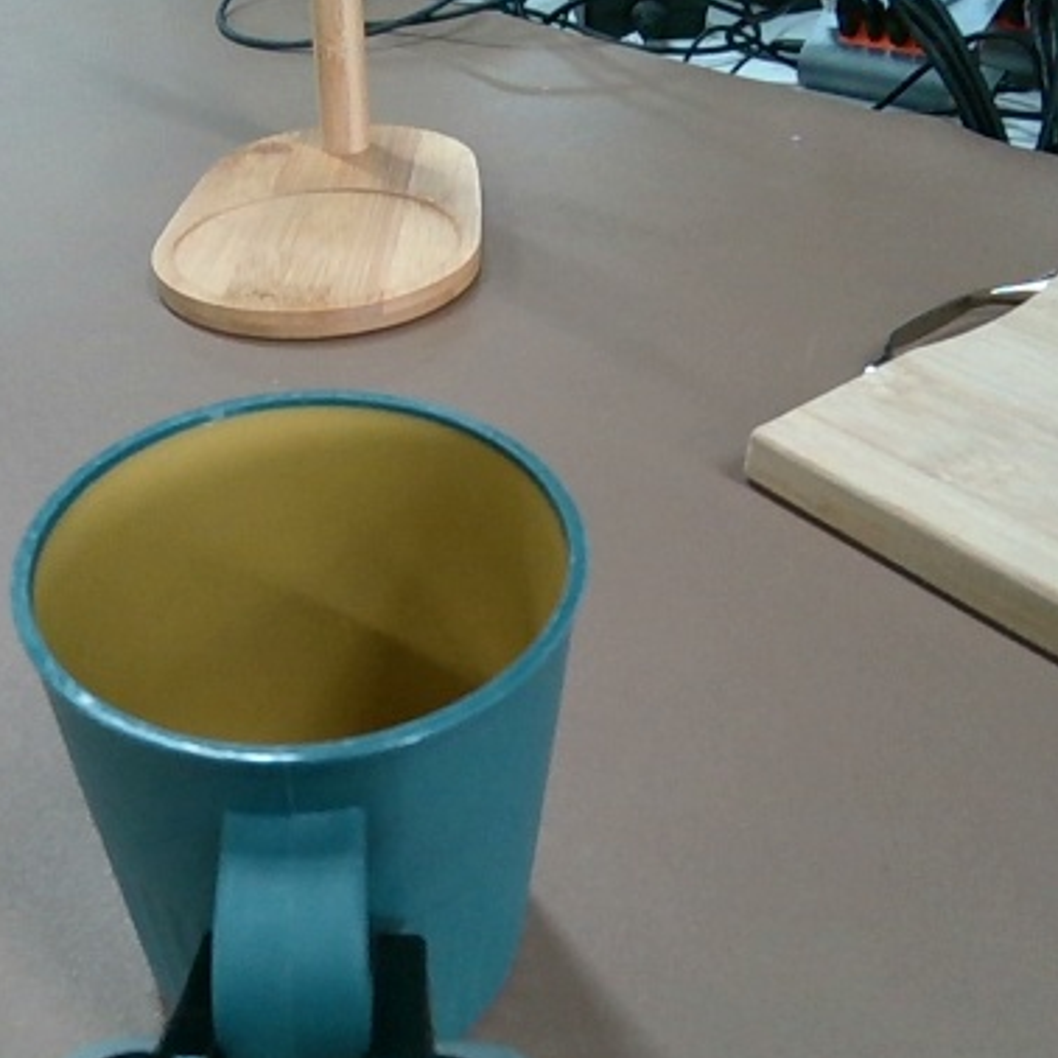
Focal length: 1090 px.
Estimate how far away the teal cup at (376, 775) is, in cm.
19.1
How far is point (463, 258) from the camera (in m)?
0.43
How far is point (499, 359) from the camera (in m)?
0.39
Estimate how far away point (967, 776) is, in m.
0.24
